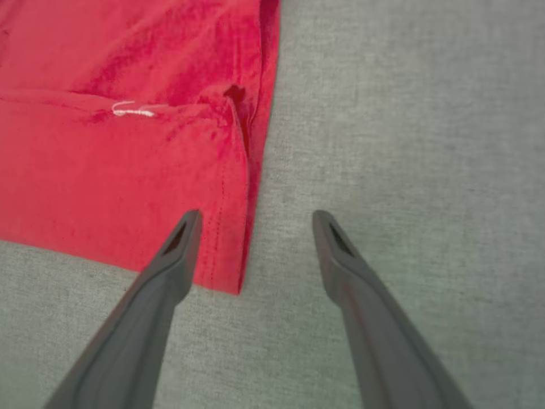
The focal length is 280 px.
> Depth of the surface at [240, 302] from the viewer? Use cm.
14.1 cm
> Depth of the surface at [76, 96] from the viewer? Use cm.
16.3 cm
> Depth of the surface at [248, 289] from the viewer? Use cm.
14.1 cm
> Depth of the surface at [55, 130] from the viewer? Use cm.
16.4 cm
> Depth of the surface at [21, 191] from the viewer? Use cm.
16.2 cm
